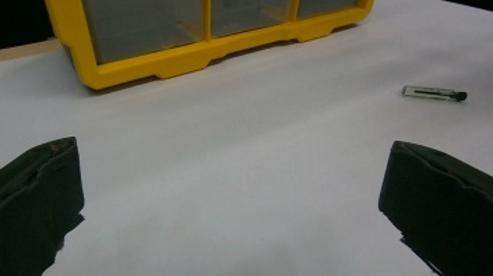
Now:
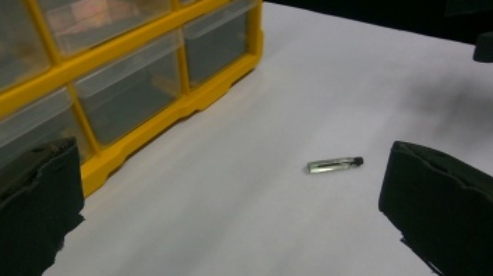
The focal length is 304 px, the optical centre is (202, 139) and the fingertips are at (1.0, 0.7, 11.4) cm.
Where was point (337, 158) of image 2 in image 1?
[438, 88]
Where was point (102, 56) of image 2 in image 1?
out of view
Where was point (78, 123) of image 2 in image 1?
out of view
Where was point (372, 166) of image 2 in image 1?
[475, 103]
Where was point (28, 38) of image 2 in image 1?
out of view
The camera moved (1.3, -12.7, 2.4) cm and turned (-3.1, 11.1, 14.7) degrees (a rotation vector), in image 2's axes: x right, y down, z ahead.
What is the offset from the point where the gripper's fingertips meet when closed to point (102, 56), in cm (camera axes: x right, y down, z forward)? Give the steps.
In image 1: out of view, so can't triangulate
Depth by eye ≈ 24.1 cm
Right of the camera = (x - centre x) · depth / focal length = (102 - 202) · 24.1 / 304 = -7.9 cm
Down from the camera = (y - centre y) · depth / focal length = (56 - 139) · 24.1 / 304 = -6.6 cm
From the fingertips = (right, down, depth) - fingertips = (-7.9, -6.6, 24.1) - (1.0, 0.7, 11.4) = (-8.9, -7.3, 12.7) cm
Would the fingertips close on that exact spot? no
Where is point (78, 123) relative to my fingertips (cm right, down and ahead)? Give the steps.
In image 1: out of view, so can't triangulate
Depth by eye ≈ 25.8 cm
Right of the camera = (x - centre x) · depth / focal length = (78 - 202) · 25.8 / 304 = -10.5 cm
Down from the camera = (y - centre y) · depth / focal length = (123 - 139) · 25.8 / 304 = -1.4 cm
From the fingertips = (right, down, depth) - fingertips = (-10.5, -1.4, 25.8) - (1.0, 0.7, 11.4) = (-11.5, -2.1, 14.4) cm
Would the fingertips close on that exact spot? no
